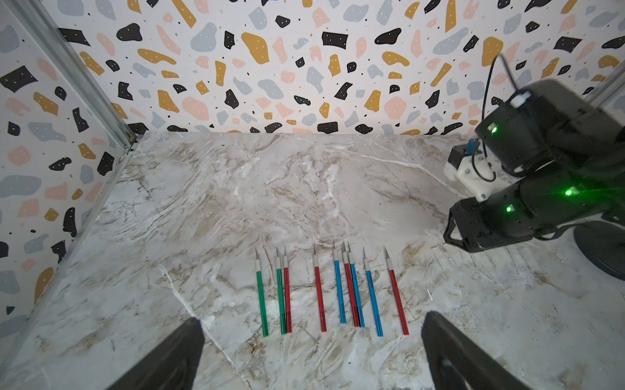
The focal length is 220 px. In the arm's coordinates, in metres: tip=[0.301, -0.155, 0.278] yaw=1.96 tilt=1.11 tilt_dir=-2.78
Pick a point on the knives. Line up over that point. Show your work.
Knives: at (319, 296)
Going straight down, the gripper lands at: (297, 362)
Gap right in the image: about 0.033 m
Gap up in the image: about 0.083 m
Image right, in the arm's axes = (cos(yaw), sin(yaw)) = (cos(1.96), sin(1.96)) = (-0.379, 0.925)
Image up, in the arm's axes = (-sin(yaw), cos(yaw)) = (-0.925, -0.379)
Move = gap right * image right + gap up * image up = 0.033 * (-0.379, 0.925) + 0.083 * (-0.925, -0.379) = (-0.089, -0.001) m
Target = tip + move = (0.301, -0.155) + (-0.089, -0.001) = (0.212, -0.156) m
Length of the move = sqrt((-0.089)^2 + (-0.001)^2) = 0.089 m
Lined up before moving (within 0.02 m)? 0.089 >= 0.02, so no
